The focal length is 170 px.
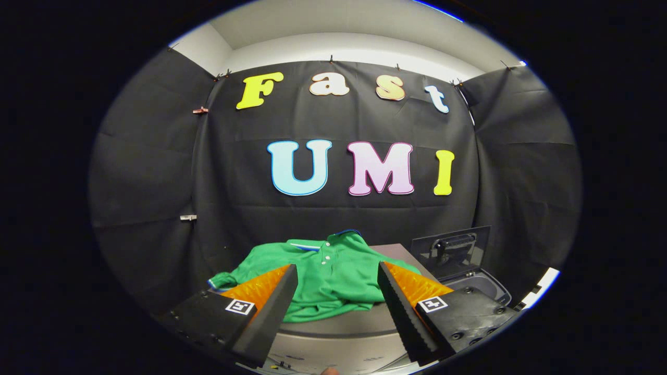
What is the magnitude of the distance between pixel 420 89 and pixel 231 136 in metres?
1.261

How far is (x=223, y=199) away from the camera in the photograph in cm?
81.2

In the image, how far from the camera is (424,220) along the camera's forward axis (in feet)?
2.886

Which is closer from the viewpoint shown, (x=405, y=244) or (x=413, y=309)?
(x=413, y=309)

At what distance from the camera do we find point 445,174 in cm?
87.6

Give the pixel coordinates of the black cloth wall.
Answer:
(156,172)

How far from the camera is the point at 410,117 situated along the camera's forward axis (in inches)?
33.59

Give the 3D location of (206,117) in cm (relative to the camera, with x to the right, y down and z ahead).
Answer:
(-82.4, -55.4, 72.5)

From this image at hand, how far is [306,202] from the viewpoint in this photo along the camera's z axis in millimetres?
848

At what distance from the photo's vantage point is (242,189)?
819mm

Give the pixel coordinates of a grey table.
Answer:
(338,325)

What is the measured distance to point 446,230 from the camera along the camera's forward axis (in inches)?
34.83

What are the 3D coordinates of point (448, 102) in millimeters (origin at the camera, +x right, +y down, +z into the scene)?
(816, -771, 859)

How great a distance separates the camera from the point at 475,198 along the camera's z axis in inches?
34.82

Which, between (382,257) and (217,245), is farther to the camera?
(217,245)

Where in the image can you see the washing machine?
[482, 286]

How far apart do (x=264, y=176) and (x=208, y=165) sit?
0.386 metres

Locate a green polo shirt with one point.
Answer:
[333, 273]

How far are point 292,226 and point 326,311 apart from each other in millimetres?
726

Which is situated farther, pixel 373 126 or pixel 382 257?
pixel 373 126

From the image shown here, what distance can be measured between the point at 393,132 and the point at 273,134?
2.149 feet
